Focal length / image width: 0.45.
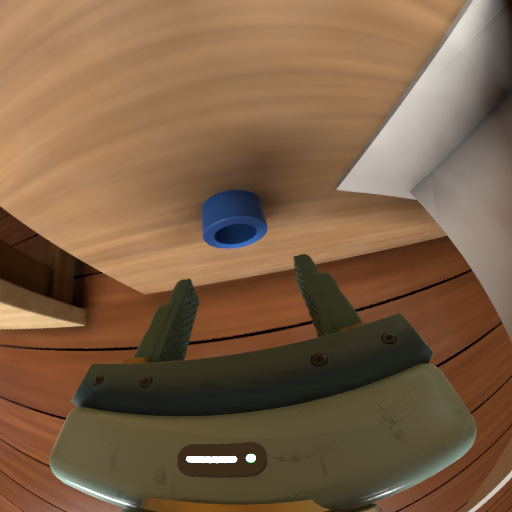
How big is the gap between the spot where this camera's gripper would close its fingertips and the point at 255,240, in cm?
3.5

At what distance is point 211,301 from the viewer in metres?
0.337

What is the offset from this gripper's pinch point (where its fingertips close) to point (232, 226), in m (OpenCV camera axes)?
(-0.010, -0.039, 0.026)

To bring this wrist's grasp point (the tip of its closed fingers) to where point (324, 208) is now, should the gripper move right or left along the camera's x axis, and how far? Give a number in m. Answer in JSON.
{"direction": "right", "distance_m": 0.066}

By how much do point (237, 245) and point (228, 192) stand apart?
45mm

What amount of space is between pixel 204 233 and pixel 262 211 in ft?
0.136

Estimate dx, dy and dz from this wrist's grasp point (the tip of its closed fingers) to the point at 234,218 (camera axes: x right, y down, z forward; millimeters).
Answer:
(-5, -39, -13)

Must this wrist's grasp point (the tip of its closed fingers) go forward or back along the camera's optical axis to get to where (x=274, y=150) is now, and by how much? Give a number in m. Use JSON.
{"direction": "back", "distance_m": 0.032}

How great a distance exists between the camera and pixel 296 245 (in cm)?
25.4

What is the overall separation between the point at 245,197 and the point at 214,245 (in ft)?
0.144

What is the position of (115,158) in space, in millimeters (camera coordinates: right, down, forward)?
(-74, -51, 99)

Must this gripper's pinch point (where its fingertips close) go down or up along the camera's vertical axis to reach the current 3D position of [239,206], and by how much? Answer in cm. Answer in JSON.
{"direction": "up", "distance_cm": 4.7}

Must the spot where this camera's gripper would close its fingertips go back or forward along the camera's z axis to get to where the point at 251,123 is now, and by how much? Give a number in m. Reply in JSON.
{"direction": "back", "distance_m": 0.052}

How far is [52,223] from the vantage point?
0.126 metres

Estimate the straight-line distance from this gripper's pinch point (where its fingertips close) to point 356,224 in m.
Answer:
0.148

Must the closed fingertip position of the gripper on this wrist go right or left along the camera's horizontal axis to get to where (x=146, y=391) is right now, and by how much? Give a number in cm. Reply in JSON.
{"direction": "left", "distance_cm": 2.4}

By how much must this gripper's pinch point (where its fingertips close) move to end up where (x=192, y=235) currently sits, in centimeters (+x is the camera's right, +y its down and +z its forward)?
(-4.6, -3.4, 4.0)

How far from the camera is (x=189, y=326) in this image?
12.6 cm

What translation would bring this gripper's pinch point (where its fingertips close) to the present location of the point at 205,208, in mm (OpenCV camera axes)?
(-26, -48, -2)

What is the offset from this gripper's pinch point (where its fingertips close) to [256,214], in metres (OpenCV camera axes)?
(0.008, -0.042, -0.006)
